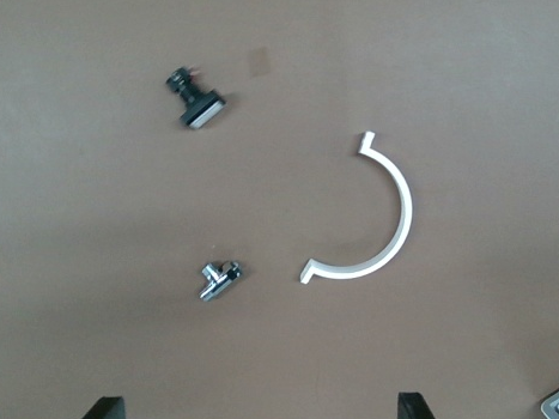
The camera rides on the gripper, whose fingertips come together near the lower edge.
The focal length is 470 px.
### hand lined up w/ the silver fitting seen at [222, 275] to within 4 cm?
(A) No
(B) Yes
(A) No

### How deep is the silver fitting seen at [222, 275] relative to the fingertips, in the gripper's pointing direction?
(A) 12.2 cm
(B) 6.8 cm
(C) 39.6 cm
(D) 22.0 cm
(C) 39.6 cm

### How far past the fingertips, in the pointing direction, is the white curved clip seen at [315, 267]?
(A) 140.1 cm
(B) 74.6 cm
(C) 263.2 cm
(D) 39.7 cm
(D) 39.7 cm

